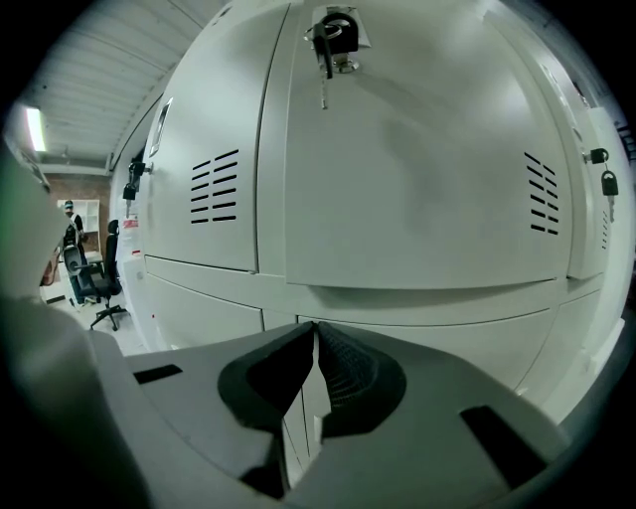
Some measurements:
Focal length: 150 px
| the door at pixel (418, 179) depth value | 6.3 cm |
| greater camera distance (pixel (311, 306), pixel (394, 220)) | pixel (311, 306) |
| estimated 3D distance, pixel (358, 273) to the door at pixel (418, 179) | 5.9 cm |
| pixel (385, 207) depth estimate | 6.9 cm |
| pixel (364, 150) distance to camera | 6.6 cm |
| pixel (358, 273) depth estimate | 7.7 cm |
